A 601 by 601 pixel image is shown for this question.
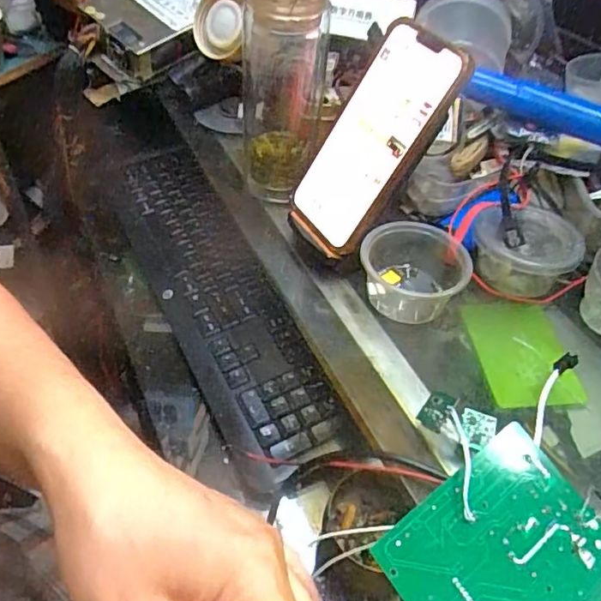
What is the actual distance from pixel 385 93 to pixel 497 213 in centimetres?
12.7

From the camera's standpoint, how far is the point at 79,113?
66.2 centimetres

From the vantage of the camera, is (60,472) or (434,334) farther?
(434,334)

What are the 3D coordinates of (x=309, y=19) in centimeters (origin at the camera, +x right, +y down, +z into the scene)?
(0.7, -19.9, 40.0)

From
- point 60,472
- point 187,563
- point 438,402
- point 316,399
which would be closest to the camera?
point 187,563

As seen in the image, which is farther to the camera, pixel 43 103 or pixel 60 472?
pixel 43 103

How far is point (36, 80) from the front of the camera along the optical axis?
644 mm

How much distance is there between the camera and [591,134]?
45.0 cm

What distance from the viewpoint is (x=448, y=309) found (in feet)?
1.567

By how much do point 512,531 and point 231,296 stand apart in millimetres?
349

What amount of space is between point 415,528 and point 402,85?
0.292 meters

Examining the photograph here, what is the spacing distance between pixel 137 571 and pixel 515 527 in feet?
0.628

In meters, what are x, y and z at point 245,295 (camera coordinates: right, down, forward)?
(-0.055, -0.005, 0.567)

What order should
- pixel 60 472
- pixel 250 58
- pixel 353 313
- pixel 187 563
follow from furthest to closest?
pixel 250 58, pixel 353 313, pixel 60 472, pixel 187 563

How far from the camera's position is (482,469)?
0.308 metres

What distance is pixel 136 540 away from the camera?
0.222 m

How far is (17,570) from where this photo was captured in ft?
1.123

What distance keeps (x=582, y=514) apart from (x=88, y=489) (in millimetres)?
252

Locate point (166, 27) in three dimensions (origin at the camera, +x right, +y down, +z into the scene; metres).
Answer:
(-0.142, -0.291, 0.598)

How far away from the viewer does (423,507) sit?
11.40 inches

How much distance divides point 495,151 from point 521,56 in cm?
14.3

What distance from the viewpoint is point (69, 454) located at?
248 millimetres

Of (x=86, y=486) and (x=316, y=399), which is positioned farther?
(x=316, y=399)
